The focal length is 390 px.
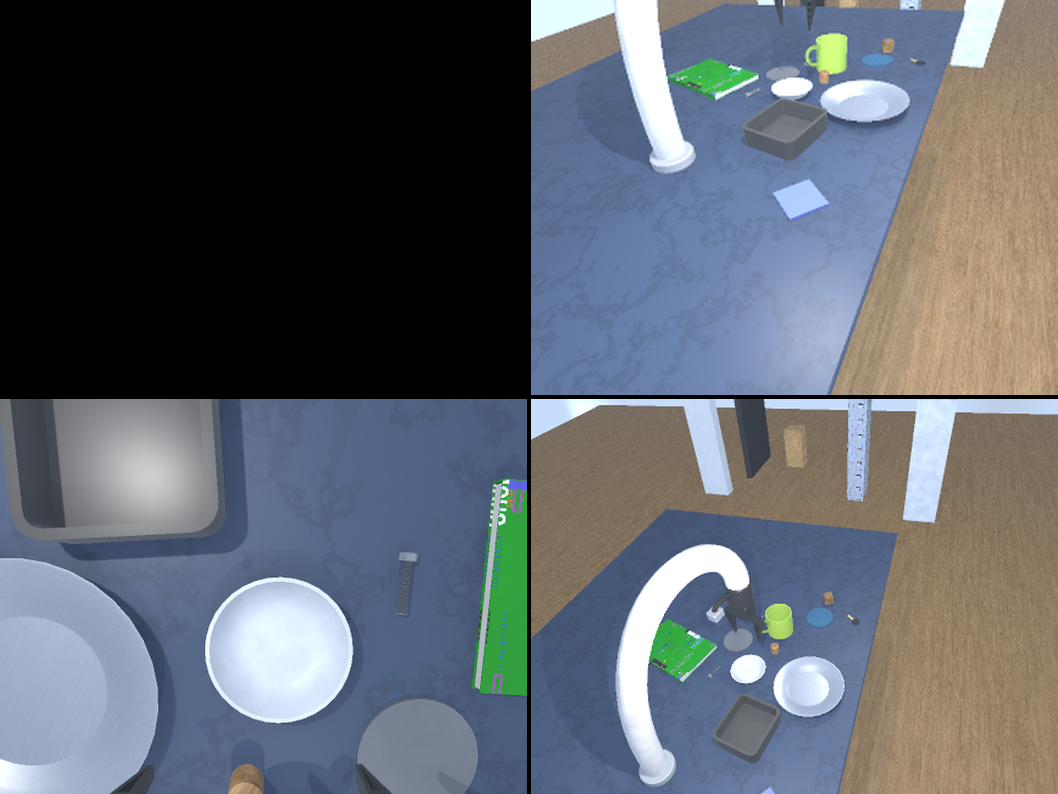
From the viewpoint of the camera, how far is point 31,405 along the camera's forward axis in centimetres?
28.4

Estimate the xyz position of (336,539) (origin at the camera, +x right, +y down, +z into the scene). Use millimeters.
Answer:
(57, -44, 303)

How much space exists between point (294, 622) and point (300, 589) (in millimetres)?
30

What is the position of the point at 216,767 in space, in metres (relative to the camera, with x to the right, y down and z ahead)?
(-0.037, 0.138, 0.319)

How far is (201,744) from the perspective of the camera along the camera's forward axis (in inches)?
12.52

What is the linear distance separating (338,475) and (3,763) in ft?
1.124

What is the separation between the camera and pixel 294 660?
0.307 m

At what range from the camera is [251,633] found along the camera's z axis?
0.306 m

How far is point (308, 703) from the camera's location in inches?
11.60

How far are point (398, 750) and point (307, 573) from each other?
160 millimetres

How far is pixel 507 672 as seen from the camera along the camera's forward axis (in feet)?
0.964

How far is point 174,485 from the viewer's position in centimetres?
30.0

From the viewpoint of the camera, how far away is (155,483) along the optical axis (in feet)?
0.984

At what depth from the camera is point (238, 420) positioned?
29.8 centimetres

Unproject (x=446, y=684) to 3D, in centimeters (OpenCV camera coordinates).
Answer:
(14.7, 7.1, 30.9)
